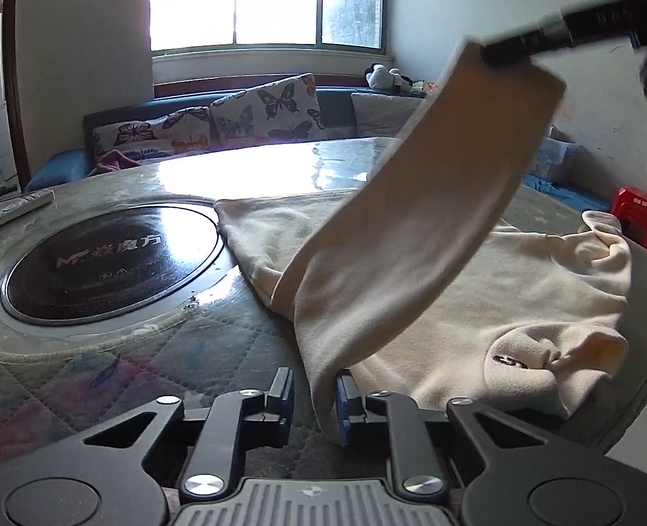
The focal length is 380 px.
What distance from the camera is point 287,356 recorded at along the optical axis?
21.8 cm

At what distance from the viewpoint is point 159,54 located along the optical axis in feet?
7.346

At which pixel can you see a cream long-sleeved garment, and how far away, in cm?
(489,294), 26.7 cm

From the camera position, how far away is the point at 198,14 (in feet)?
7.399

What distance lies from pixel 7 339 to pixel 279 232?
259 millimetres

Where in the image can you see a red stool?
(640, 219)

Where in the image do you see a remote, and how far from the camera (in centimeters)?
[16,206], 42.2 centimeters

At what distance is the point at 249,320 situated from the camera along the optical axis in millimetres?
247

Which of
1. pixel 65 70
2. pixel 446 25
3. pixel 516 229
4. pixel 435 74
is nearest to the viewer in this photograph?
pixel 516 229

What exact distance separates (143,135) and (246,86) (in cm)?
98.8

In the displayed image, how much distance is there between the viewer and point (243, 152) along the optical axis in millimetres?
670

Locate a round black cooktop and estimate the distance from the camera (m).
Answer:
[110,259], 0.320 m

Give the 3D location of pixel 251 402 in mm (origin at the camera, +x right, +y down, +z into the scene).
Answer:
(-21, 40, 101)

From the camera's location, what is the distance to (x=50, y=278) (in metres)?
0.289

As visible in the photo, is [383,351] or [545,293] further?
[545,293]

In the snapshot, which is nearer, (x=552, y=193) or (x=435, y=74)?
(x=552, y=193)

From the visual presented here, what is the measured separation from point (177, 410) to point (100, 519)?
0.148 feet

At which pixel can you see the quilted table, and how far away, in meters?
(59, 385), 0.179 meters

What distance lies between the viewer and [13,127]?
4.709ft

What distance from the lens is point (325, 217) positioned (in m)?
0.380

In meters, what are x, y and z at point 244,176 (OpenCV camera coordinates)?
(-0.116, -0.128, 0.536)

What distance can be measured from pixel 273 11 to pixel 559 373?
3.137m
